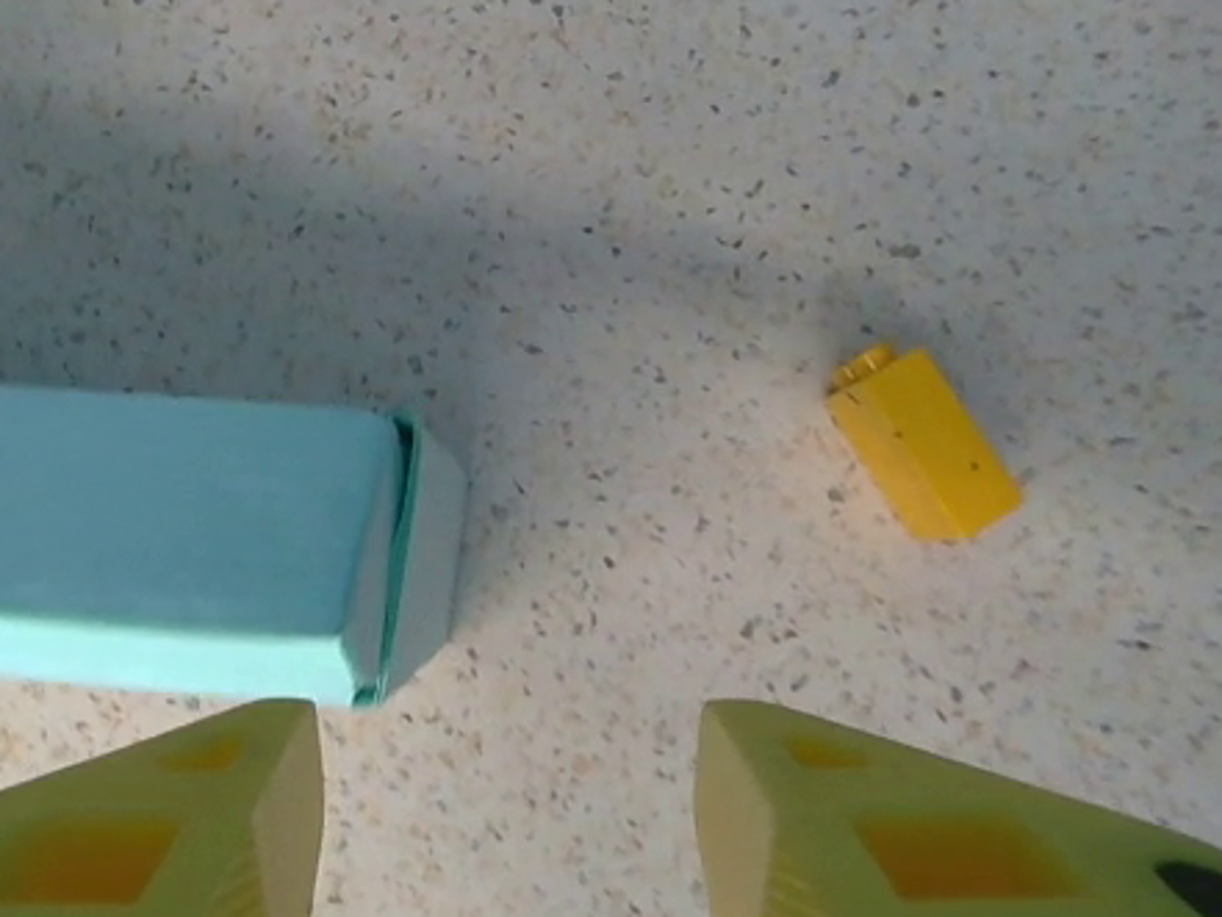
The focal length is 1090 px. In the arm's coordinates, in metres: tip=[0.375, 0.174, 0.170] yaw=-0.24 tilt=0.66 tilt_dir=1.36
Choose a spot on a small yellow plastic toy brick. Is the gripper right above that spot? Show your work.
Small yellow plastic toy brick: pixel (896, 408)
Going straight down, the gripper lands at: (522, 642)
Error right in the image ≈ 0.078 m
Error up in the image ≈ 0.048 m
Image right, in the arm's axes = (cos(yaw), sin(yaw)) = (cos(-0.24), sin(-0.24)) = (0.971, -0.238)
Image up, in the arm's axes = (-sin(yaw), cos(yaw)) = (0.238, 0.971)
Move = error right * image right + error up * image up = 0.078 * (0.971, -0.238) + 0.048 * (0.238, 0.971) = (0.087, 0.028) m
New position = tip + move = (0.375, 0.174) + (0.087, 0.028) = (0.462, 0.202) m
Length of the move = sqrt(0.087^2 + 0.028^2) = 0.091 m
Lined up (within 0.02 m)? 0.091 >= 0.02, so no
